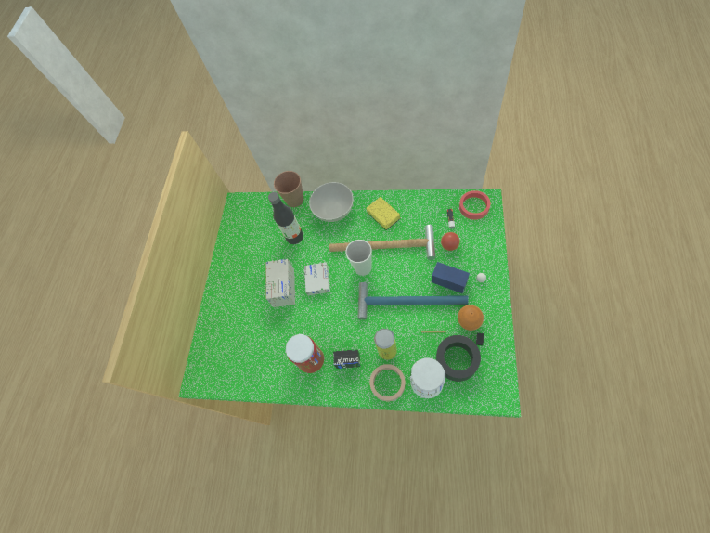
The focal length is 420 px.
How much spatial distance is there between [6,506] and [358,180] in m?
2.23

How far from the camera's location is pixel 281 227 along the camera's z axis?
129.1 centimetres

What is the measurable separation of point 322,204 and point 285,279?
1.053 feet

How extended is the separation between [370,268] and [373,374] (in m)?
0.32

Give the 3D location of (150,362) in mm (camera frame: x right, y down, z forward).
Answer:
(-527, 248, 1090)

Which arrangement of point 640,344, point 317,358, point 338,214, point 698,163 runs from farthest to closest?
1. point 698,163
2. point 640,344
3. point 338,214
4. point 317,358

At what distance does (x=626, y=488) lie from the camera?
1.67 m

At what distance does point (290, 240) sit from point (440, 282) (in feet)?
1.62

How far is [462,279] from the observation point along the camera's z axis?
119.5 cm

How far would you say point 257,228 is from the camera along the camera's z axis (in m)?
1.43

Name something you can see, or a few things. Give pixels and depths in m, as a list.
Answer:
- jar (304, 353): 1.076 m
- bottle (286, 220): 1.257 m

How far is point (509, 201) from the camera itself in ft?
7.55

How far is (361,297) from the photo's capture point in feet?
4.08

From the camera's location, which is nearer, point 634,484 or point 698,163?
point 634,484

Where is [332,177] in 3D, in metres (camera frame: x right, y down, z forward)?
(-0.101, -0.397, 1.883)

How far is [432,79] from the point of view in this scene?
4.477ft

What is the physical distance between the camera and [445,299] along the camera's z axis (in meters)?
1.21
